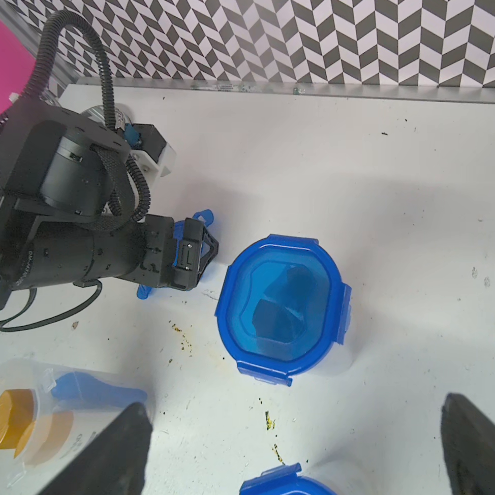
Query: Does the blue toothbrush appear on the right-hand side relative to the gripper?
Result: no
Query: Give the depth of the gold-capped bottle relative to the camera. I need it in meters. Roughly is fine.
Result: The camera depth at the gold-capped bottle is 0.28 m.
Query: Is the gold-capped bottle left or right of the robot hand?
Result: With respect to the fingers, the gold-capped bottle is located on the left.
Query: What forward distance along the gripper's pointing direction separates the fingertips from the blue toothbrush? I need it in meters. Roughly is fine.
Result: The approach-axis offset between the TCP and the blue toothbrush is 0.15 m.
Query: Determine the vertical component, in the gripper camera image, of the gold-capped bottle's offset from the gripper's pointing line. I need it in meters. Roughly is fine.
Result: Aligning the fingers with the gold-capped bottle, as seen in the wrist camera, takes a vertical move of 0.17 m down.
